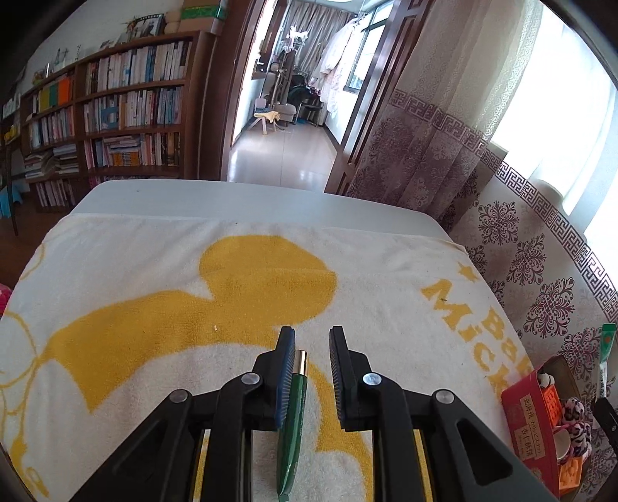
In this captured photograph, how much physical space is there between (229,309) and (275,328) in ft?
0.158

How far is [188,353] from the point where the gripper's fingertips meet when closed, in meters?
0.119

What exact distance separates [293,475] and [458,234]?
0.653m

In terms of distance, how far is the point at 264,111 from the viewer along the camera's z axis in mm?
2784

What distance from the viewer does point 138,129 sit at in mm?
831

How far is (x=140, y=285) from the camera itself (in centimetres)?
20.1

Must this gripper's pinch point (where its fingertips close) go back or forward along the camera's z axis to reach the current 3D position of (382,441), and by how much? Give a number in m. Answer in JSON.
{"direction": "back", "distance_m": 0.080}

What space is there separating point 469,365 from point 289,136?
3580mm

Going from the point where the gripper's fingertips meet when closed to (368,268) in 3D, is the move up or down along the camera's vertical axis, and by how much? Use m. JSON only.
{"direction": "up", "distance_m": 0.040}

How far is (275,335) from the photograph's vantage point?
212 millimetres

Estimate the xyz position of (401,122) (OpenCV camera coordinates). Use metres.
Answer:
(0.210, -0.358, 0.456)

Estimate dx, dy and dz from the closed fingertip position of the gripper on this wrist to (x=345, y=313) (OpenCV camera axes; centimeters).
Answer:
(3.5, 0.9, 12.0)

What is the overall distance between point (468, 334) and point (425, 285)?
9.9cm

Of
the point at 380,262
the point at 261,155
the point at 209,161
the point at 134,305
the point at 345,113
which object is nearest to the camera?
the point at 134,305

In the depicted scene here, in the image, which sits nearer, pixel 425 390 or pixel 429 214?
pixel 425 390

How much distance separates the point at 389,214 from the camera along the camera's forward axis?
1.528 feet

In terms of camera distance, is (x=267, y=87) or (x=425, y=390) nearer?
(x=425, y=390)

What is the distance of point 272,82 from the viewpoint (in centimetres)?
282.9

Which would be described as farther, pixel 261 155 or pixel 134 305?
pixel 261 155

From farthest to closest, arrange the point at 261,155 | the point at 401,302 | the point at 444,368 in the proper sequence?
the point at 261,155 > the point at 401,302 > the point at 444,368

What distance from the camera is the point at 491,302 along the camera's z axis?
34.2cm

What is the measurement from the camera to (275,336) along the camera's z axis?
0.211m

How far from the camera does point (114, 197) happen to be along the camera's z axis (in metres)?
0.294

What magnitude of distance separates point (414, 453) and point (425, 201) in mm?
580

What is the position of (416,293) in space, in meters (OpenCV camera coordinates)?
(0.143, 0.030, 0.304)

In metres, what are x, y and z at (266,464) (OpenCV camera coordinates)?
(-0.034, 0.140, 0.128)

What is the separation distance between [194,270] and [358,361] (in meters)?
0.209
